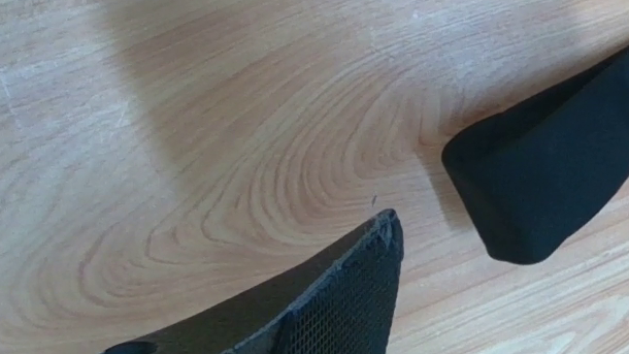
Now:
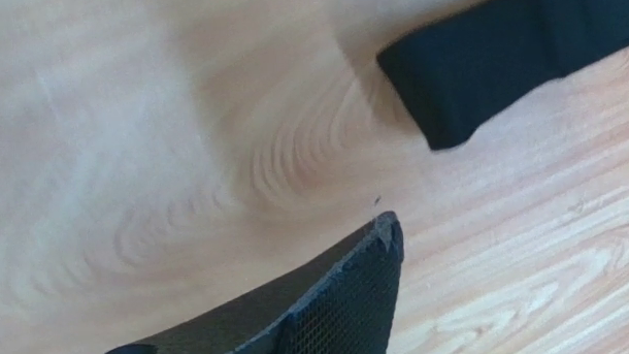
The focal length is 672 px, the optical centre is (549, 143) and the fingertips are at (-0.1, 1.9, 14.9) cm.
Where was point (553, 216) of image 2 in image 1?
[577, 260]
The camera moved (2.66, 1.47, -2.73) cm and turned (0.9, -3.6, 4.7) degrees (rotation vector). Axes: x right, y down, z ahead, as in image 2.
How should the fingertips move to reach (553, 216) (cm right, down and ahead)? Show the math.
In image 1: (577, 260)
Lens distortion: small
With the camera's turn undone = (577, 260) rotated by (-0.9, 3.6, -4.7) degrees = (630, 267)
Disparity in x = 630 - 553 = 77 px
Pixels from centre = 630 - 549 = 81 px
Depth = (focal length × move right - pixels from centre × move ahead) / disparity = (672 × 2.66 - 81 × (-2.73)) / 77 = (1787.52 - (-221.13)) / 77 = 2008.65 / 77 = 26.1 cm
Right of the camera = (x - centre x) × depth / focal length = (553 - 549) × 26.1 / 672 = 0.2 cm
Down from the camera = (y - centre y) × depth / focal length = (216 - 143) × 26.1 / 672 = 2.8 cm
Offset = (right, down, depth) - fingertips = (0.2, 2.8, 26.1) - (-0.1, 1.9, 14.9) = (0.3, 0.9, 11.2) cm
Between the fingers? no
